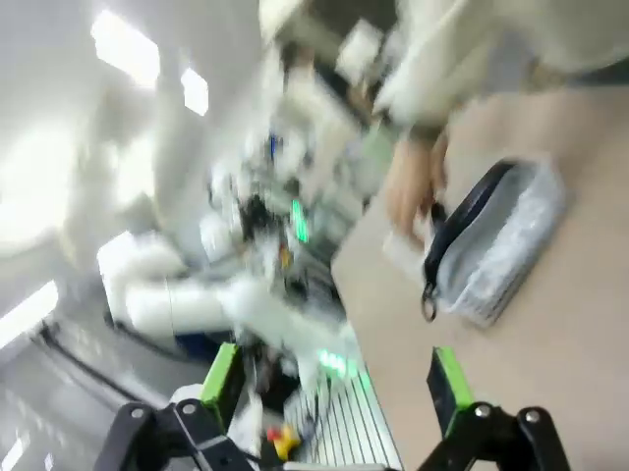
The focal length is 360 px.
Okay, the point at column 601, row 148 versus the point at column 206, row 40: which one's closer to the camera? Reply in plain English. Between the point at column 601, row 148 and the point at column 206, row 40, the one that comes first in depth is the point at column 601, row 148.
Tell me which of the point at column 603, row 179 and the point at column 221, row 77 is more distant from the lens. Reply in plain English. Checking the point at column 603, row 179 against the point at column 221, row 77, the farther from the camera turns out to be the point at column 221, row 77.
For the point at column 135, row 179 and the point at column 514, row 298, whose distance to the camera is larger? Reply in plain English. In this photo, of the point at column 135, row 179 and the point at column 514, row 298, the more distant one is the point at column 135, row 179.
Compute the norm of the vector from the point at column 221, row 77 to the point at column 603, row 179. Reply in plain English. Between the point at column 221, row 77 and the point at column 603, row 179, the distance is 3699 mm.
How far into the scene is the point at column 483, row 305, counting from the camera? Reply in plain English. From the lens, the point at column 483, row 305 is about 380 mm away.
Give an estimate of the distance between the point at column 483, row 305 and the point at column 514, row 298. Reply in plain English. The Euclidean distance from the point at column 483, row 305 to the point at column 514, row 298 measures 58 mm.
